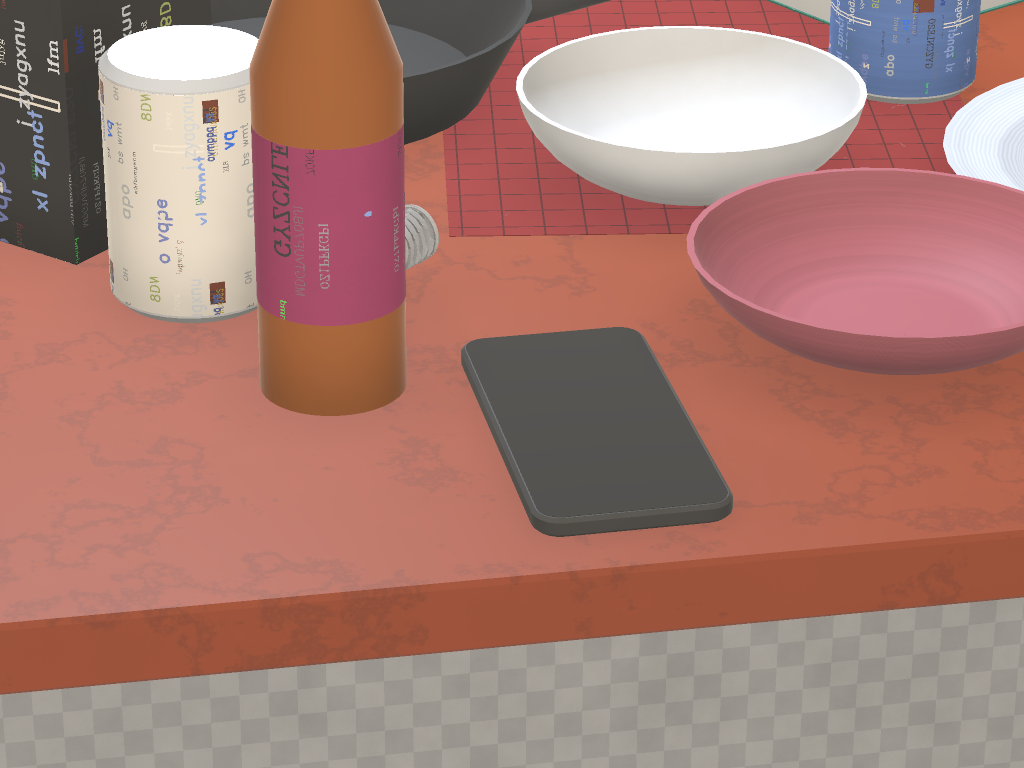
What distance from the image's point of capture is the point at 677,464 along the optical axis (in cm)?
125.0

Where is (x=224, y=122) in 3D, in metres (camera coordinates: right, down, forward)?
(-0.119, -0.108, 1.341)

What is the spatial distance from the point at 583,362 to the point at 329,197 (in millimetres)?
137

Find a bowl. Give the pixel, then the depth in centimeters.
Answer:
(689,109), 157.2 centimeters

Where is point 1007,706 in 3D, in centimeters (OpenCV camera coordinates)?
(37.5, 24.4, 246.2)

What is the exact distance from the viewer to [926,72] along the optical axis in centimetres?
160.0

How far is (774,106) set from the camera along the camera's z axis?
1.561m

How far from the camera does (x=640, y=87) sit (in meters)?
1.574

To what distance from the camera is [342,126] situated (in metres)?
1.249

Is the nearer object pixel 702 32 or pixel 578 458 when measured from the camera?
pixel 578 458

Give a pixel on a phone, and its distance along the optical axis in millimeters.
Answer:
(593, 432), 1274 millimeters

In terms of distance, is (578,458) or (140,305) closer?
(578,458)

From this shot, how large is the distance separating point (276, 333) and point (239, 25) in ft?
1.429

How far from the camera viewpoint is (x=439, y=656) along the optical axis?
2347mm

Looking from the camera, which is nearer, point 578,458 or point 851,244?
point 578,458

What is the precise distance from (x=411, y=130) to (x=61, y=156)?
20.5 centimetres

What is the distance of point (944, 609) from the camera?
2.412 metres

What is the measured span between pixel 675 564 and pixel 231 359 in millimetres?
245

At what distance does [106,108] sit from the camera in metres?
1.354
